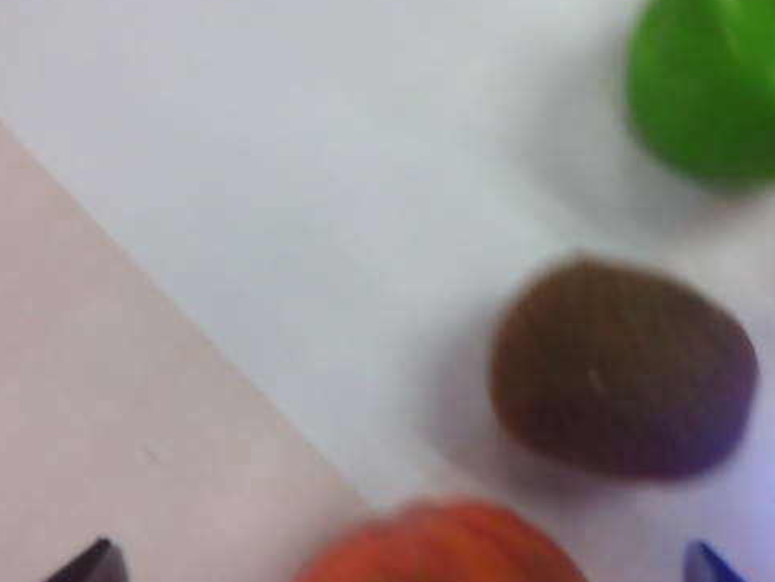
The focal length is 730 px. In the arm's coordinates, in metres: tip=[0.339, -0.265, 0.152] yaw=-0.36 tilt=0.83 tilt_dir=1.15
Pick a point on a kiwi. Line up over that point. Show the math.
Kiwi: at (623, 375)
Spot straight below the gripper: (404, 533)
Offset right in the image ~ 0.051 m
Offset up in the image ~ 0.036 m
Image right, in the arm's axes = (cos(yaw), sin(yaw)) = (cos(-0.36), sin(-0.36)) = (0.936, -0.352)
Image up, in the arm's axes = (-sin(yaw), cos(yaw)) = (0.352, 0.936)
Move = offset right * image right + offset up * image up = 0.051 * (0.936, -0.352) + 0.036 * (0.352, 0.936) = (0.060, 0.016) m
Goal = tip + move = (0.339, -0.265) + (0.060, 0.016) = (0.399, -0.249) m
Length of the move = sqrt(0.060**2 + 0.016**2) = 0.062 m
Lined up before moving (within 0.02 m)? 0.062 >= 0.02, so no
